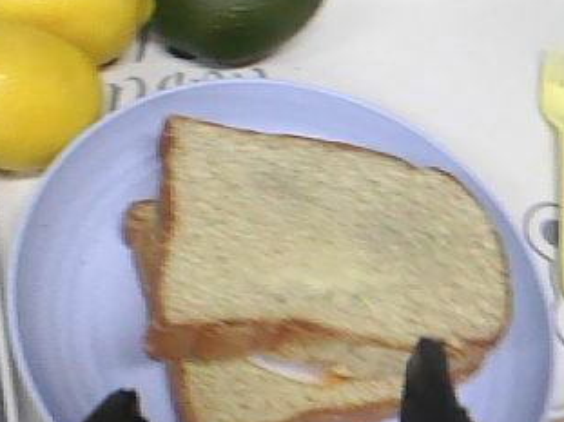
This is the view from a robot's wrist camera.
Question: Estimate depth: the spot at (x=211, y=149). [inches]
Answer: Looks like 13.9in.

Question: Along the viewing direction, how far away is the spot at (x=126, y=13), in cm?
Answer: Somewhere near 39.3cm.

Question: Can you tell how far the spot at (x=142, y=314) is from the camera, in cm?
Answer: Approximately 37.0cm.

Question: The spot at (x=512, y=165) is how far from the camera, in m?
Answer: I'd estimate 0.465m.

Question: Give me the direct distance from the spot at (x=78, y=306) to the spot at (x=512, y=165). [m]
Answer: Best guess: 0.236m.

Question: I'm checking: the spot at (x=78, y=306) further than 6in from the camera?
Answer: yes

